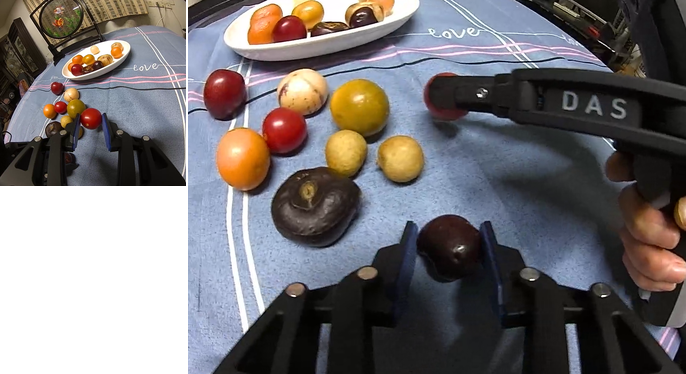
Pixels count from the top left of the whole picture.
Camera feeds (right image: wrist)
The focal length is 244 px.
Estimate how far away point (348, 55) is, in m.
0.211
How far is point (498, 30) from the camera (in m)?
0.308
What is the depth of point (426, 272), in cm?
11.6
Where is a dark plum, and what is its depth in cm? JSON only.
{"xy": [449, 245], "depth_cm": 10.7}
